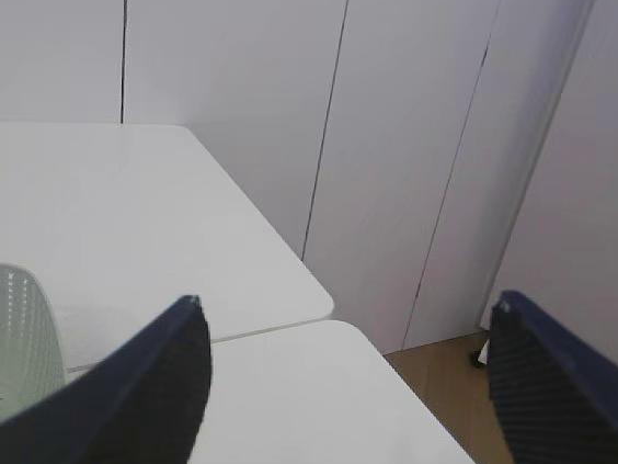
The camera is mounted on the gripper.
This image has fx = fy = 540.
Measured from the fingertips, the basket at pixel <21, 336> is 13.6 inches away.
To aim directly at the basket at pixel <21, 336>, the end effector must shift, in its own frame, down.
